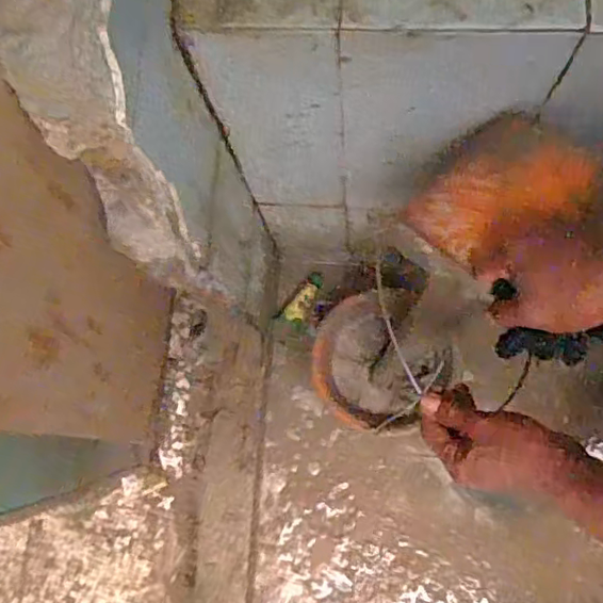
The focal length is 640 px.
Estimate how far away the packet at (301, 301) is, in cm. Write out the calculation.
Edge pixels: (321, 274), (284, 320)
Actual size ≈ 11.7 cm
Size in pixels = √((321 − 284)² + (320 − 274)²) = 59 px
Distance = focal length × actual size / size in pixels = 640 × 11.7 / 59 = 126.9 cm
